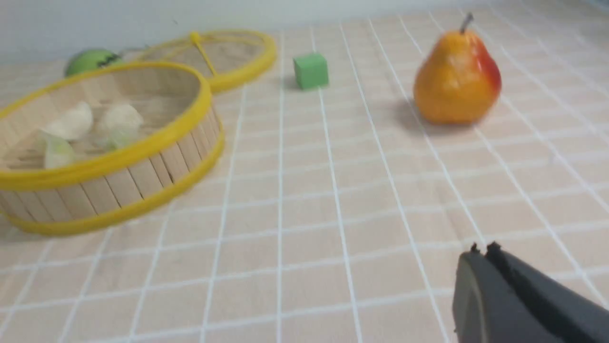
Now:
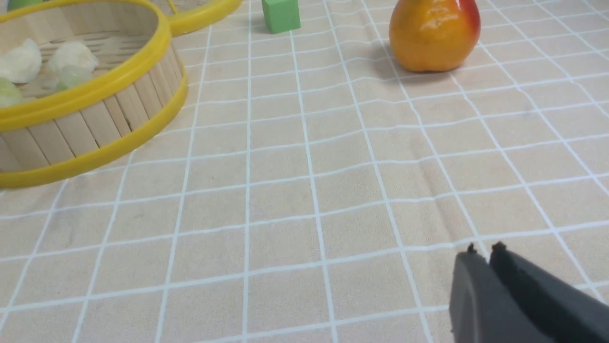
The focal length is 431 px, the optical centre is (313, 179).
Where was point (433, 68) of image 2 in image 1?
[457, 121]
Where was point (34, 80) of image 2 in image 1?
[86, 137]
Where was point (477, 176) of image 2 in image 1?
[503, 221]
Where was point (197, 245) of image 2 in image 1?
[232, 288]
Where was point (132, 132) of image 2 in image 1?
[173, 184]
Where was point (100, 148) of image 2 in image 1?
[143, 199]
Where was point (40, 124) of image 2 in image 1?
[93, 176]
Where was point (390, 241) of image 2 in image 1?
[419, 284]
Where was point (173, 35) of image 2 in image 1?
[212, 95]
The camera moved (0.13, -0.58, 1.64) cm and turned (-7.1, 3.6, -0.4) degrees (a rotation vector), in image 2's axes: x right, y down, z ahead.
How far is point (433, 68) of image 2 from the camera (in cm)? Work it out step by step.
In image 1: (457, 121)
Lens distortion: small
Corrected for the turn = (457, 121) rotated by (7.1, -3.6, 0.4) degrees = (431, 68)
Parallax in x = 431 - 433 = -2 px, too small to triangulate
Estimated depth ≈ 39.1 cm
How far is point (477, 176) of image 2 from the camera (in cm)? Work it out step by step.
In image 1: (503, 221)
Lens distortion: small
Corrected for the turn = (503, 221) rotated by (7.1, -3.6, 0.4) degrees = (471, 168)
Parallax in y = 168 - 176 = -8 px, too small to triangulate
Estimated depth ≈ 30.2 cm
